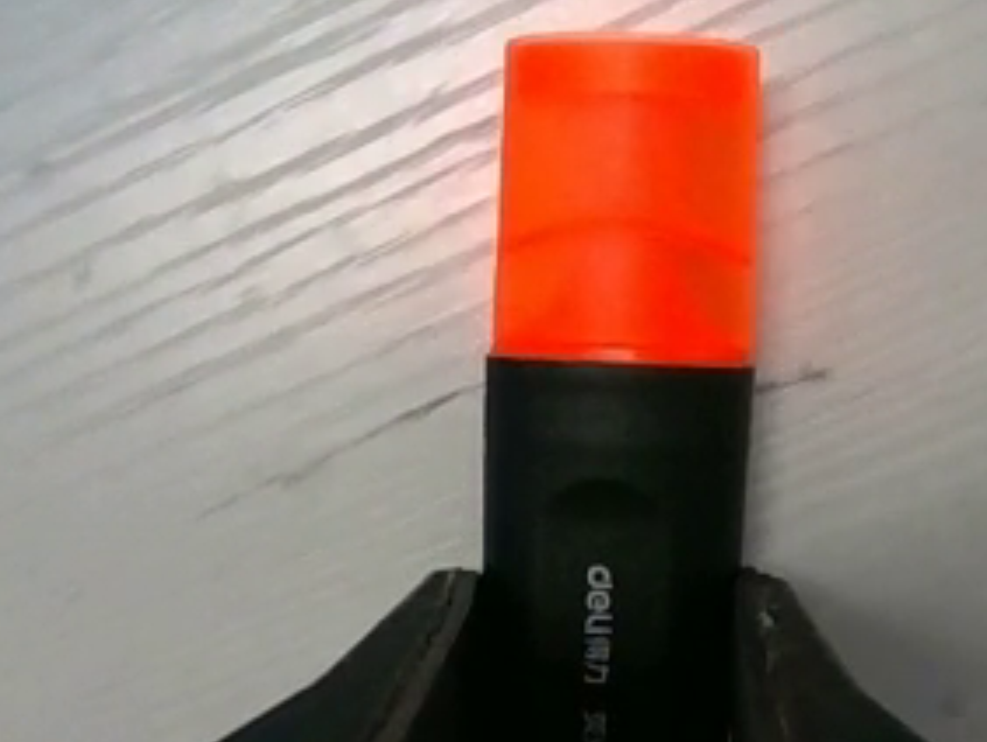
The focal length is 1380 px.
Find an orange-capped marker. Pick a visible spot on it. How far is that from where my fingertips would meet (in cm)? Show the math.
Where the fingertips would meet: at (609, 606), depth: about 14.9 cm
Orange-capped marker: at (621, 386), depth: about 13.4 cm
Ahead = object depth - fingertip depth = 13.4 - 14.9 = -1.5 cm
Right of the fingertips: about 0.2 cm
Down from the fingertips: about -2.3 cm
Straight-line distance = sqrt(ahead^2 + right^2 + down^2) = sqrt((-1.5)^2 + 0.2^2 + (-2.3)^2) = 2.8 cm
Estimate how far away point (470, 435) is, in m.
0.151
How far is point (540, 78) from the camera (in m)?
0.134
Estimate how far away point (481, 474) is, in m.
0.151
